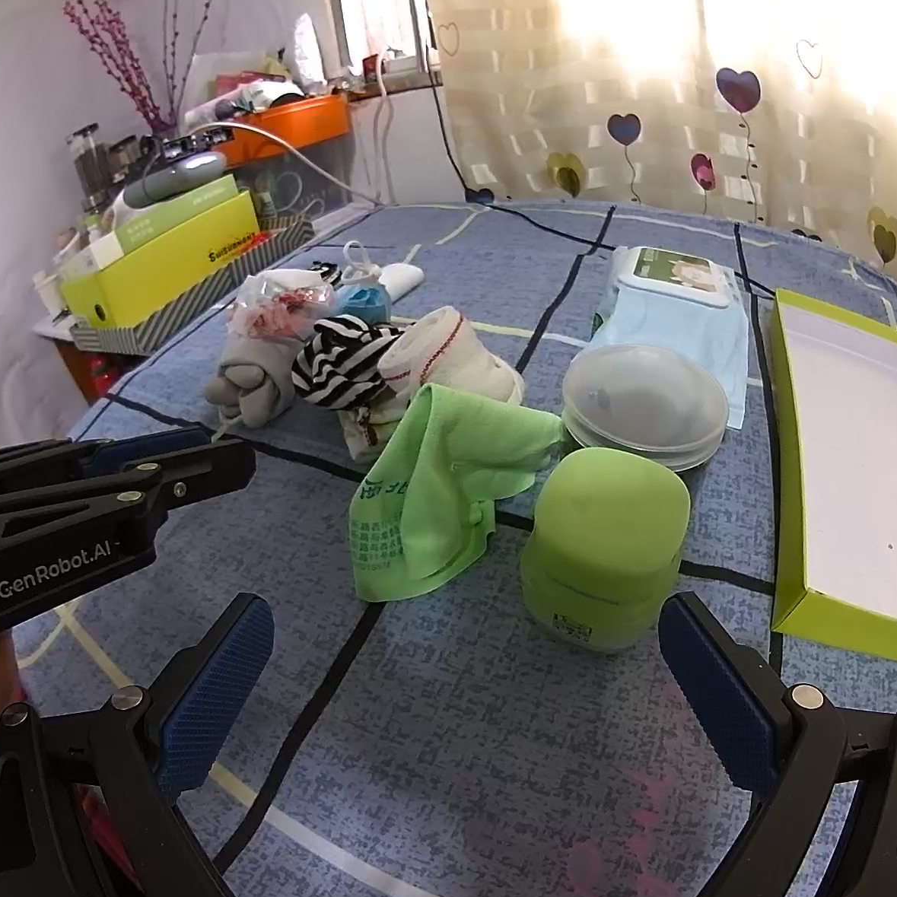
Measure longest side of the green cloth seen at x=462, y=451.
~9.3cm
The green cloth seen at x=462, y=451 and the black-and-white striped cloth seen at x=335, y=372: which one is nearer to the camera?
The green cloth
